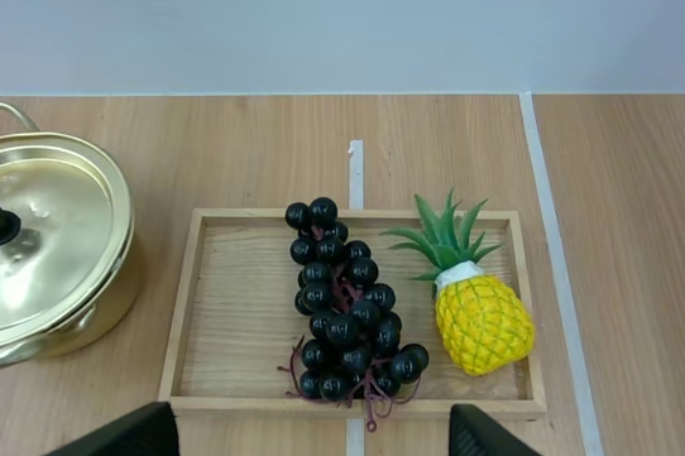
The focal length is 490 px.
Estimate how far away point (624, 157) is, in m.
0.44
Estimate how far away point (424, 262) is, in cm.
39.0
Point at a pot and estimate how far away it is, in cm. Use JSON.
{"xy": [52, 265], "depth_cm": 31.7}
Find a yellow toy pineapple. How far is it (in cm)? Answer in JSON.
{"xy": [484, 322], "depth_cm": 30.9}
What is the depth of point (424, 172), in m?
0.44
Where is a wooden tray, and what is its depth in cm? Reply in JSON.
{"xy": [236, 325], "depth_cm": 36.9}
